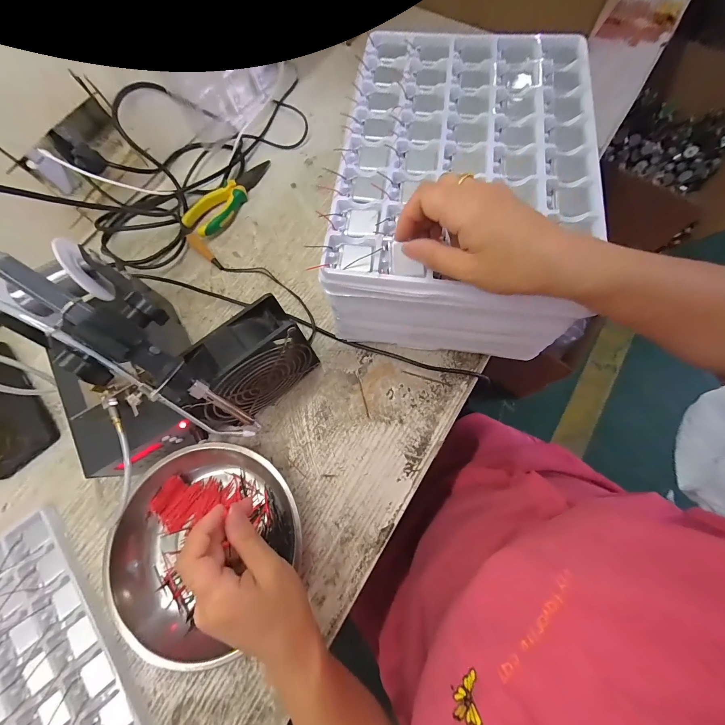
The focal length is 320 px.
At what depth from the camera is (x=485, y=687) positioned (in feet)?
0.739

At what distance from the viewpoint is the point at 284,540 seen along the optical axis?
1.051 ft

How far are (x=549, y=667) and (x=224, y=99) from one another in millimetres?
728

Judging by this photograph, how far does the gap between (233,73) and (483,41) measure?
0.347 metres

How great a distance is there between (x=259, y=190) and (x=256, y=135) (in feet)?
0.329

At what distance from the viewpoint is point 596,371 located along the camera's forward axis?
0.977 metres

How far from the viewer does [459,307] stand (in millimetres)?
278

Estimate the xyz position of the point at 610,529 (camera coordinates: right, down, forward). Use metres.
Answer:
(0.193, 0.131, 0.246)

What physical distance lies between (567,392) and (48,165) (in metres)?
1.181

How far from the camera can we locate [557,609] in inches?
8.95

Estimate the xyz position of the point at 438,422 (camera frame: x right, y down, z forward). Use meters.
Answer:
(0.085, 0.068, 0.355)

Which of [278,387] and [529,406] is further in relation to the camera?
[529,406]

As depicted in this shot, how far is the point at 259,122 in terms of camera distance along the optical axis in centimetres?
49.4

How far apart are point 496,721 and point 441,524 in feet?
0.672

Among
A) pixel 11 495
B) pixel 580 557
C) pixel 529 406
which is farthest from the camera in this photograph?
pixel 529 406

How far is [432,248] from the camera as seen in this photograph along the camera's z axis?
9.16 inches

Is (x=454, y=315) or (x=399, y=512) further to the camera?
(x=399, y=512)

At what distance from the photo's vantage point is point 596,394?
0.956 m

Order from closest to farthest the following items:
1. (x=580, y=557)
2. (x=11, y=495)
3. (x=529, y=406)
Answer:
(x=580, y=557) < (x=11, y=495) < (x=529, y=406)

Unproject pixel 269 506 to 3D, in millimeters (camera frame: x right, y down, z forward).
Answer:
(-99, 153, 336)

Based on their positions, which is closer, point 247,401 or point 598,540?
point 598,540

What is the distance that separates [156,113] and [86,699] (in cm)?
66.7

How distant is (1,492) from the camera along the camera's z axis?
1.169ft
